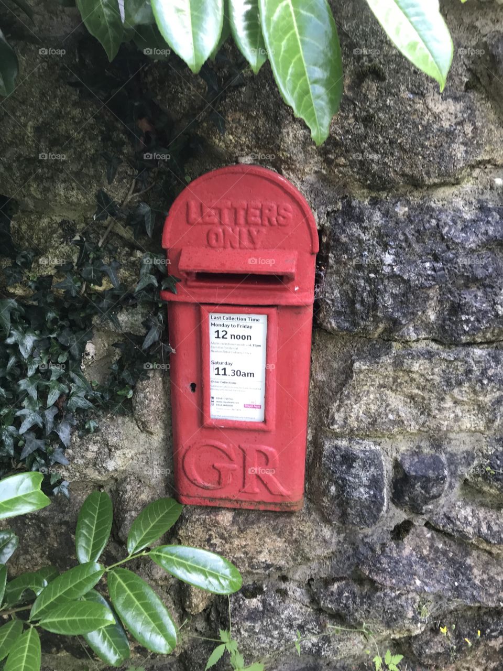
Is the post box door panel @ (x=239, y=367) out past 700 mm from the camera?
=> Yes.
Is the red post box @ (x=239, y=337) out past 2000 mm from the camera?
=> No.
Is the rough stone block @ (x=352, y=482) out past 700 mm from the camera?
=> Yes.
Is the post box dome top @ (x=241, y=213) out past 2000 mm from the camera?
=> No.
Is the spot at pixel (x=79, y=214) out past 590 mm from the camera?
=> Yes.
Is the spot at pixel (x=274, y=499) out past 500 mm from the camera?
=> Yes.
